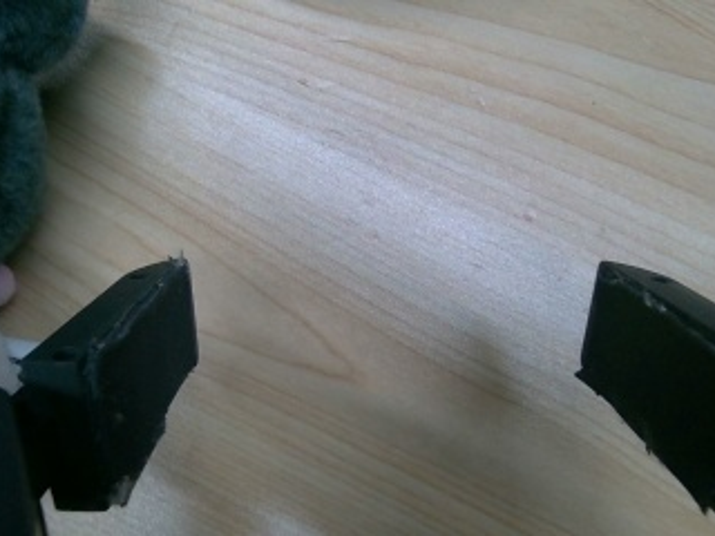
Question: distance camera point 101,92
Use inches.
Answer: 4.8

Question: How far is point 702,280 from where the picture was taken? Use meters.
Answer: 0.128

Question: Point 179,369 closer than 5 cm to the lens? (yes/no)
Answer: No.

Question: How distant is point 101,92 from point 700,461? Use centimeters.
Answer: 14.5

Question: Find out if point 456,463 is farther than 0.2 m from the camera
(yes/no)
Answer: No.

